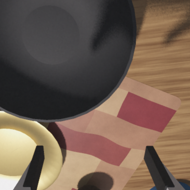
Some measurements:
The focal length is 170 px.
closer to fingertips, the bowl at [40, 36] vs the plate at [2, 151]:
the bowl
